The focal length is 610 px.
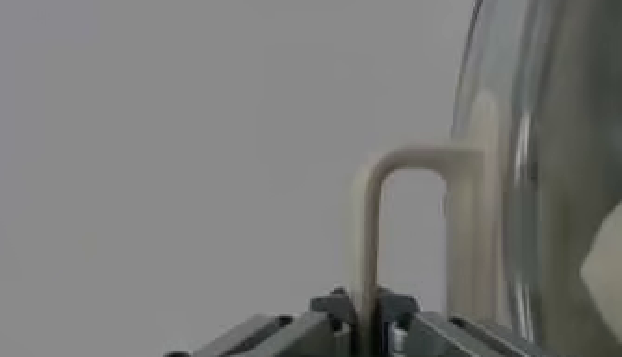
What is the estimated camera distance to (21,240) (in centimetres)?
54.4

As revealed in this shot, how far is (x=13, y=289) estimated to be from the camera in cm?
54.7

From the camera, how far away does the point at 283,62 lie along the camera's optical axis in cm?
52.3

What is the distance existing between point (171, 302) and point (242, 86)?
197 millimetres

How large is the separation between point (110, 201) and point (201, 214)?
8.0 cm

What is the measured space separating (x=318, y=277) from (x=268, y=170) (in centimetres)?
10.3

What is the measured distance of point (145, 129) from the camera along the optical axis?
53.4 cm

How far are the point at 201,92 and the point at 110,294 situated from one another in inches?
7.61

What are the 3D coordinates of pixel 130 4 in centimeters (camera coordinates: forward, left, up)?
(51.9, 15.3, 14.8)

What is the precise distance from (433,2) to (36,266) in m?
0.412

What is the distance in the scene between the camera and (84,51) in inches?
20.65

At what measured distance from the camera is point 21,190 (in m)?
0.540

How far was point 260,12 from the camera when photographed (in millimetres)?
519

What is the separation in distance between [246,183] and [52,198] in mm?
168

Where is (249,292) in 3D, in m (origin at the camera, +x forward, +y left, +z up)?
(0.538, 0.052, -0.098)

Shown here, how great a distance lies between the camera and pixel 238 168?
0.533 m

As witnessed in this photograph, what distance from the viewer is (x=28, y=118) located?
0.533 m

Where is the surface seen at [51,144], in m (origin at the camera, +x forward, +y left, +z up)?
(0.535, 0.224, 0.030)
